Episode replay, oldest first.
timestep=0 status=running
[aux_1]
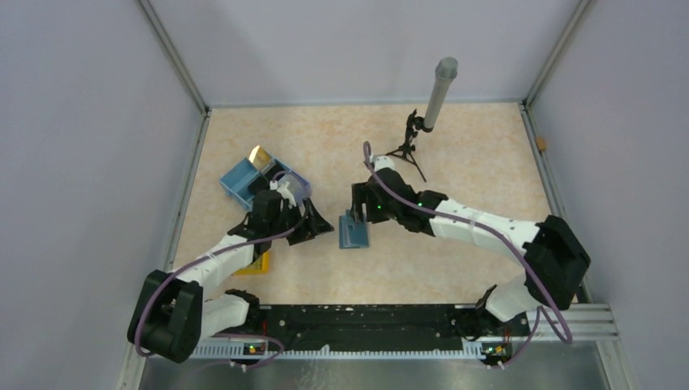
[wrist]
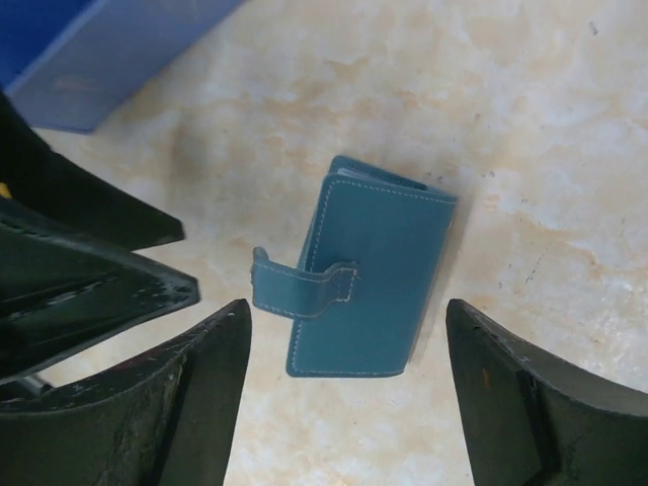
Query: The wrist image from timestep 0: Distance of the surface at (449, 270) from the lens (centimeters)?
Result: Approximately 24.3 cm
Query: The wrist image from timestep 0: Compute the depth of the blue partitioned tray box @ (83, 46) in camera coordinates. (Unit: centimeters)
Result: Approximately 24.9 cm
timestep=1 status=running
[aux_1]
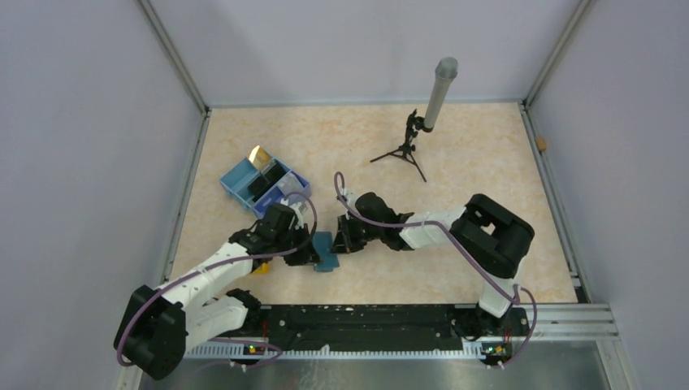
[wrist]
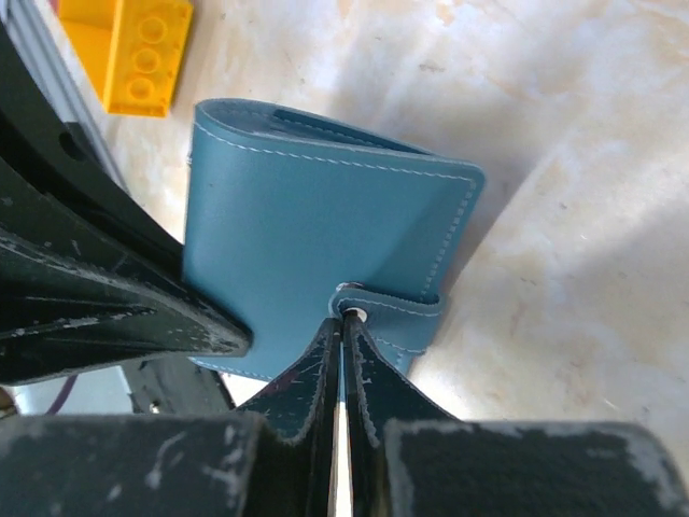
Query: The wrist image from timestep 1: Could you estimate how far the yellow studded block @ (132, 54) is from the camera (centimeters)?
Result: Approximately 23.0 cm
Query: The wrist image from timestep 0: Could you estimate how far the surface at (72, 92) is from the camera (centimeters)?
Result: Approximately 28.3 cm
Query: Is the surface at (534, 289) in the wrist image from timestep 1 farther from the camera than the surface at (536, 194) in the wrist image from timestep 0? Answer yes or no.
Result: No
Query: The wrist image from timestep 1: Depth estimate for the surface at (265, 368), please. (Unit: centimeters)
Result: Approximately 16.7 cm
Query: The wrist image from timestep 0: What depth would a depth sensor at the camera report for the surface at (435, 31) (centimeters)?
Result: Approximately 23.6 cm
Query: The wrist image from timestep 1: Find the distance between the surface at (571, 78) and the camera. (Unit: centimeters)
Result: Approximately 11.6 cm
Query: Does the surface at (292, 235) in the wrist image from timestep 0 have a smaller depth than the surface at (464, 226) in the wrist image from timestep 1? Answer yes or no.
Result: No
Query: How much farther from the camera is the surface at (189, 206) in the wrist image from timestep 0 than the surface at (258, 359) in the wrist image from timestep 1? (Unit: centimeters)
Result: 14.4 cm
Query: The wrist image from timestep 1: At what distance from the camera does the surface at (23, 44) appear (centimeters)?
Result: Approximately 43.6 cm
